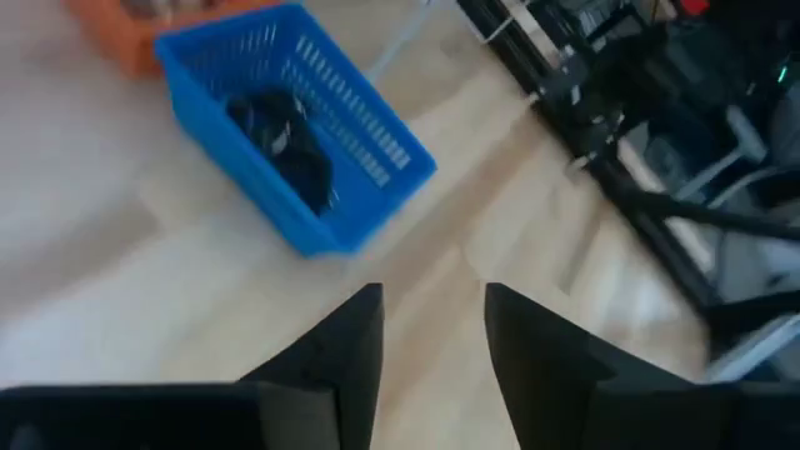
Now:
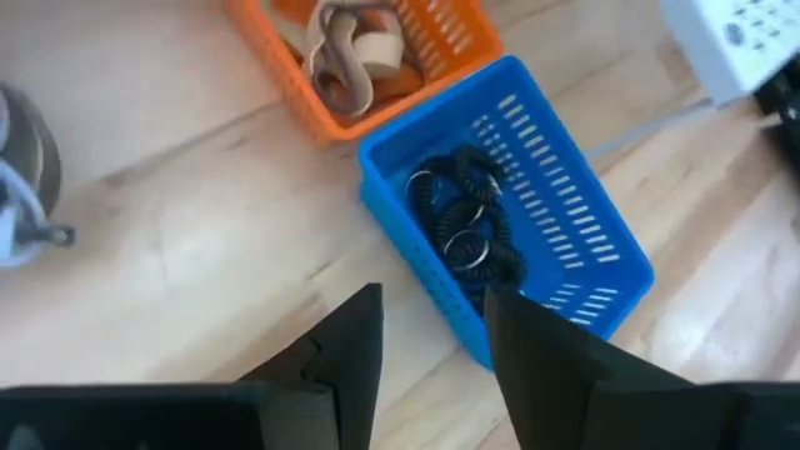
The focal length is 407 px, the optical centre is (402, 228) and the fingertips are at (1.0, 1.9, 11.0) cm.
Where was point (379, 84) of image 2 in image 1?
[177, 2]
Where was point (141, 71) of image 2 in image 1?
out of view
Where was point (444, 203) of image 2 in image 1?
[258, 126]
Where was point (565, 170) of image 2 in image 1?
[353, 91]
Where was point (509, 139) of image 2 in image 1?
[310, 76]
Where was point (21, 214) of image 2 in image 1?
out of view
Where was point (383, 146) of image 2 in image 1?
[188, 49]
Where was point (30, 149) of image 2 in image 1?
out of view
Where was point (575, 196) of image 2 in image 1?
[366, 113]
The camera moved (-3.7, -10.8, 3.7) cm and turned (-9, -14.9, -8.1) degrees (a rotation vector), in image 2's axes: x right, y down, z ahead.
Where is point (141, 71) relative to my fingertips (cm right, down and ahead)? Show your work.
Same point in image 1: out of view, so can't triangulate
Depth ≈ 19.8 cm
Right of the camera ≈ -12.9 cm
Down from the camera ≈ -7.8 cm
From the fingertips = (right, down, depth) - fingertips = (-12.9, -7.8, 19.8) - (1.0, 1.9, 11.0) = (-13.9, -9.7, 8.8) cm
Between the fingers? no
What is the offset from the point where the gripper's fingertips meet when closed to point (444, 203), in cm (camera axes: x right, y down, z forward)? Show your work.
Same point in image 1: (258, 126)
Lens distortion: small
With the camera's turn undone = (258, 126) rotated by (9, 14.9, 8.1) degrees = (385, 50)
Parallax in y = 50 - 203 = -153 px
Pixels from centre = 50 - 228 = -178 px
Depth = (focal length × move down - pixels from centre × move ahead) / parallax = (407 × (-10.8) - (-178) × 3.7) / (-153) = (-4395.6 - (-658.6)) / (-153) = -3737 / (-153) = 24.4 cm
Right of the camera = (x - centre x) × depth / focal length = (444 - 402) × 24.4 / 407 = 2.5 cm
Down from the camera = (y - centre y) × depth / focal length = (203 - 228) × 24.4 / 407 = -1.5 cm
From the fingertips = (right, down, depth) - fingertips = (2.5, -1.5, 24.4) - (1.0, 1.9, 11.0) = (1.5, -3.4, 13.4) cm
Between the fingers? no
